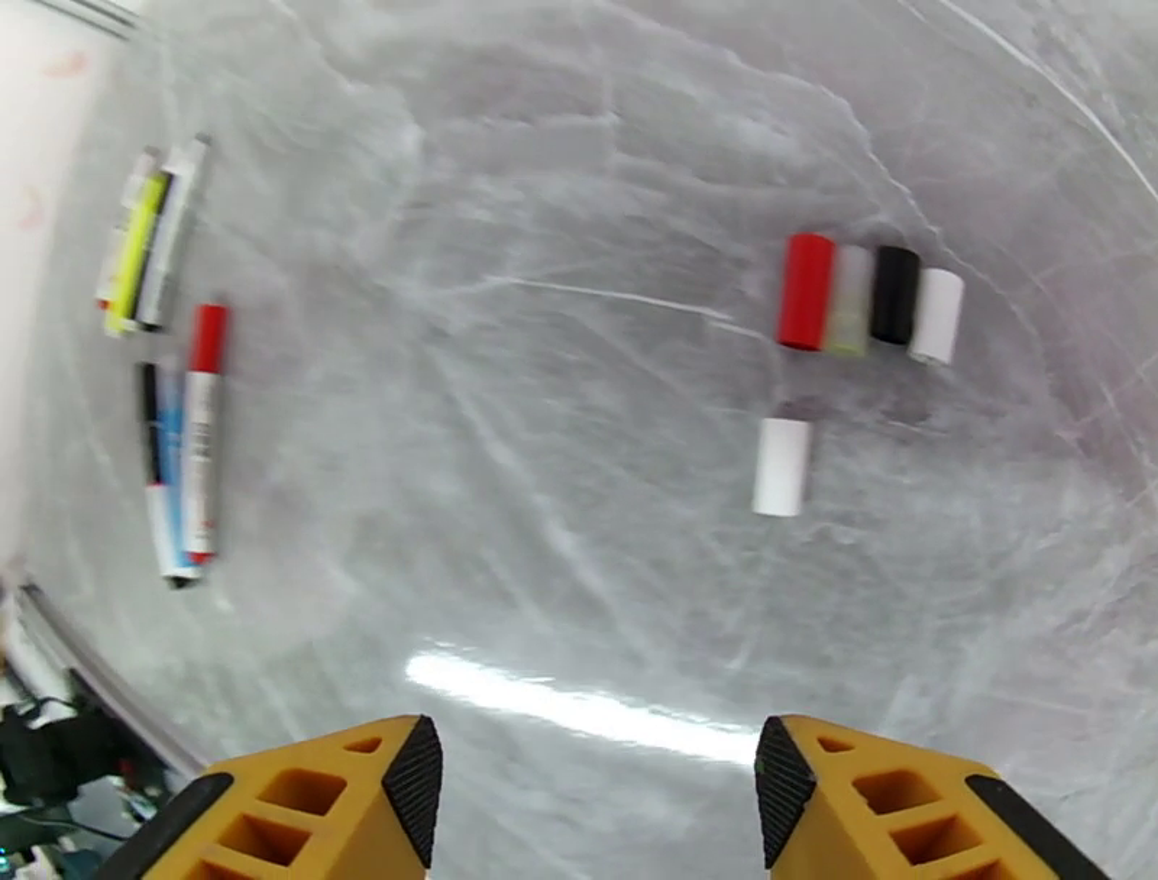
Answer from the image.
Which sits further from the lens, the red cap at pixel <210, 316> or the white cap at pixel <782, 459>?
I think the red cap.

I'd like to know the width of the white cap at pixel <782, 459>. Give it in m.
Something like 0.016 m.

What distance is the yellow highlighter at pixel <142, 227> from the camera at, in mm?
Its depth is about 319 mm.

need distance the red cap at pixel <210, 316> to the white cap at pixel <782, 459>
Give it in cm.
About 29.8 cm, straight-line.

